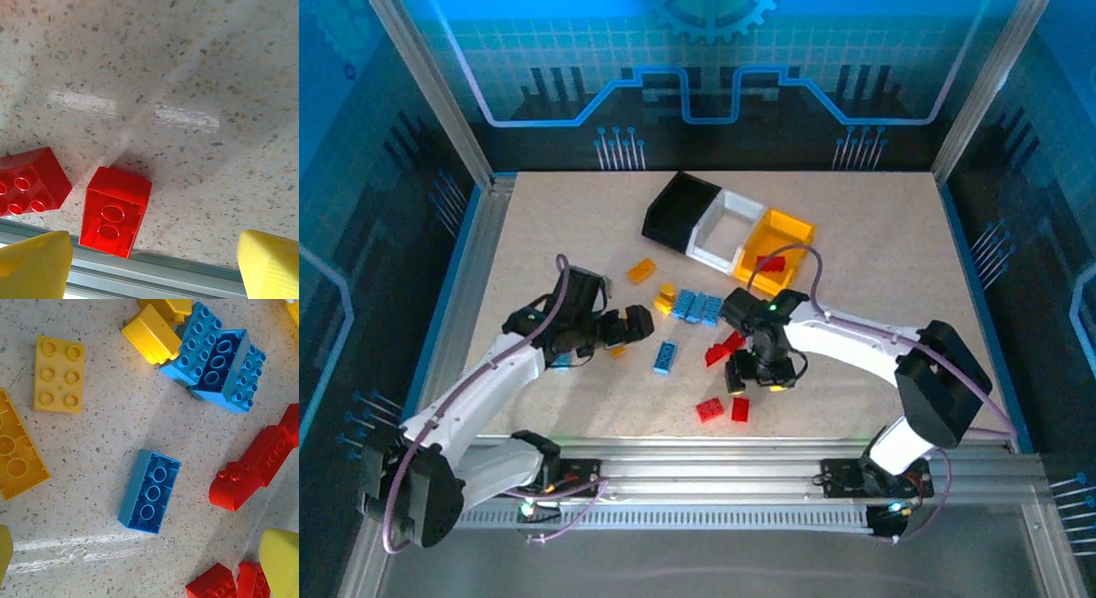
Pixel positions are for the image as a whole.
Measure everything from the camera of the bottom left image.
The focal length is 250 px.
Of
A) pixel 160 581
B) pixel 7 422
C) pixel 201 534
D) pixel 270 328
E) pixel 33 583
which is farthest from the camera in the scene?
pixel 270 328

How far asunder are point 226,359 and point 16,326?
174 millimetres

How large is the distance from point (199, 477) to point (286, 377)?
0.171 metres

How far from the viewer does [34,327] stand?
0.169 m

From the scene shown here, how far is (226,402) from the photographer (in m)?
0.227

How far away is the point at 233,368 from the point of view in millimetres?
221

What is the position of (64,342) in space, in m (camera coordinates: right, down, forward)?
(-0.056, -0.071, 0.162)

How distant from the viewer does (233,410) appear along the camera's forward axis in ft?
0.857

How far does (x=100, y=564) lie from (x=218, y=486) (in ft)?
0.442

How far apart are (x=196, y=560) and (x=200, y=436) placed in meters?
0.129

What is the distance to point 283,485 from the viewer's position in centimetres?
32.7

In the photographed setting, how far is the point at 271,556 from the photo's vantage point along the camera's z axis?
0.292 ft

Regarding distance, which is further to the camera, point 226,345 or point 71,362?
point 226,345

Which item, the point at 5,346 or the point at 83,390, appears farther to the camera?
the point at 83,390

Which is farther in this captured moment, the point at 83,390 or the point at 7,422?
the point at 83,390

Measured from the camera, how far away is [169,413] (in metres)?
0.232

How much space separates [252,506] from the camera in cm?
30.1

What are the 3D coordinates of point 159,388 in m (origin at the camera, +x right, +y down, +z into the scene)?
(0.009, -0.053, 0.224)

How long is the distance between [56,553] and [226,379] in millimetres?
198

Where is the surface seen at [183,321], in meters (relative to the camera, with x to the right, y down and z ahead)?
(0.027, -0.101, 0.199)

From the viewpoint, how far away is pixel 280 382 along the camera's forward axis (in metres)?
0.307

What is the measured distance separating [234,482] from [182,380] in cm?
10.9

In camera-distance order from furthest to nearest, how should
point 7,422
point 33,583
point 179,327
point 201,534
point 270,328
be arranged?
point 270,328 → point 201,534 → point 179,327 → point 33,583 → point 7,422
